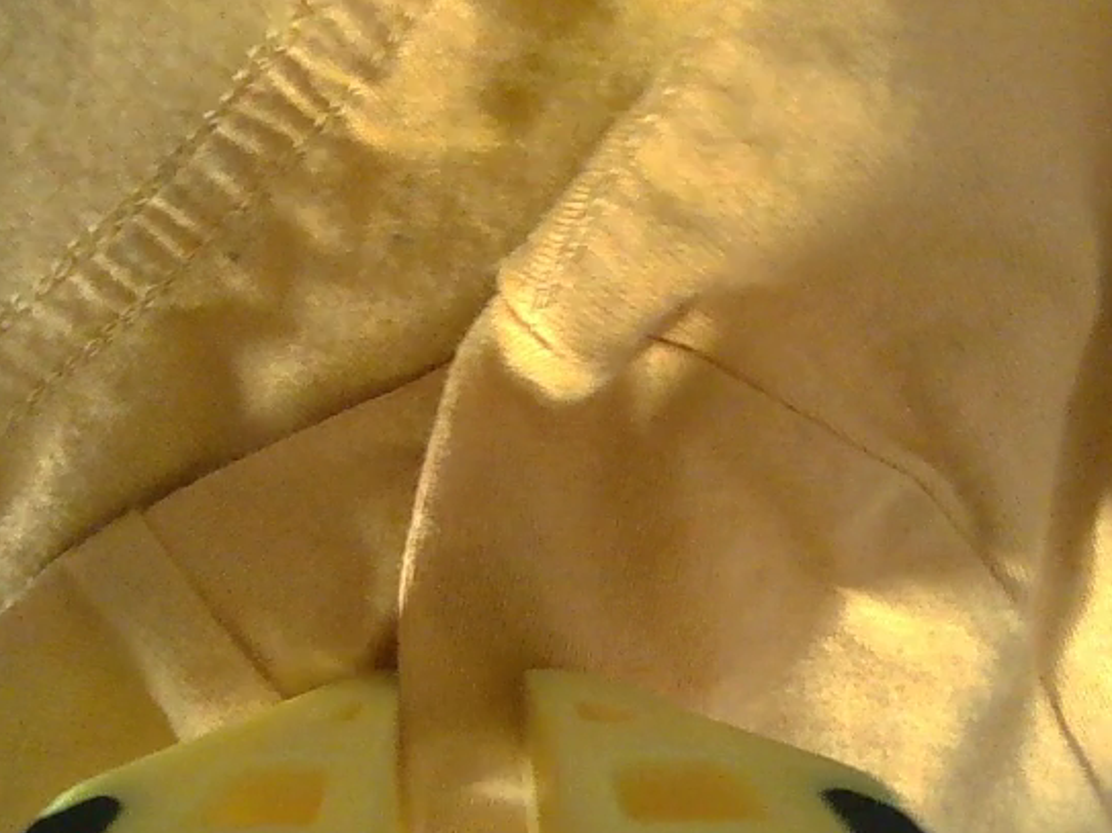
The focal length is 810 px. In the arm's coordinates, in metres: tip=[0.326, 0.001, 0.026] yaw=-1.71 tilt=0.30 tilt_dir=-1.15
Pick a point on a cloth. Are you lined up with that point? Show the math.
Cloth: at (621, 301)
Where the gripper would land: (468, 711)
Error right in the image ≈ 0.017 m
Error up in the image ≈ 0.047 m
Image right, in the arm's axes = (cos(yaw), sin(yaw)) = (cos(-1.71), sin(-1.71)) = (-0.139, -0.990)
Image up, in the arm's axes = (-sin(yaw), cos(yaw)) = (0.990, -0.139)
Move = error right × image right + error up × image up = 0.017 × (-0.139, -0.990) + 0.047 × (0.990, -0.139) = (0.044, -0.023) m
Goal = tip + move = (0.326, 0.001) + (0.044, -0.023) = (0.370, -0.022) m
Length of the move = √(0.044² + (-0.023)²) = 0.050 m
Lined up (within 0.02 m)? 0.050 ≥ 0.02, so no
